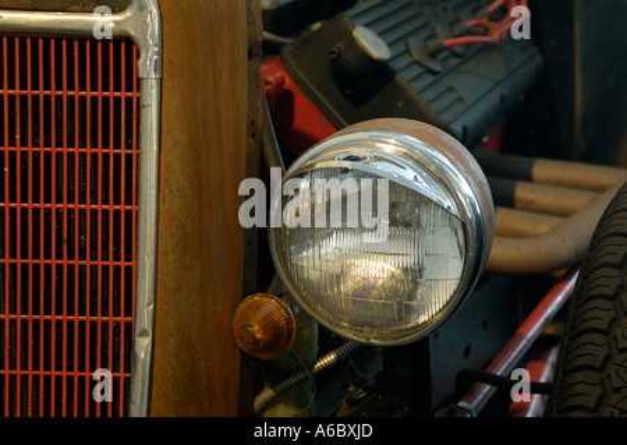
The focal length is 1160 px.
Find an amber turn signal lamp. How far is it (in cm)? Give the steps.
Position in the image: (264, 327)
Opposite edges: (247, 297), (282, 355)
Apparent size = sqrt((282 - 247)^2 + (355 - 297)^2) = 68 px
Actual size: about 6.0 cm
Depth = focal length * actual size / apparent size = 1160 * 6.0 / 68 = 102.4 cm
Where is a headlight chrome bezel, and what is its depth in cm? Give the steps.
Position in the image: (420, 175)
Opposite edges: (367, 122), (459, 306)
Apparent size = sqrt((459 - 367)^2 + (306 - 122)^2) = 206 px
Actual size: about 17.1 cm
Depth = focal length * actual size / apparent size = 1160 * 17.1 / 206 = 96.3 cm
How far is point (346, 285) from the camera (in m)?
0.98
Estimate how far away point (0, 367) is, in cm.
105.8
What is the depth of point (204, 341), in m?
1.05
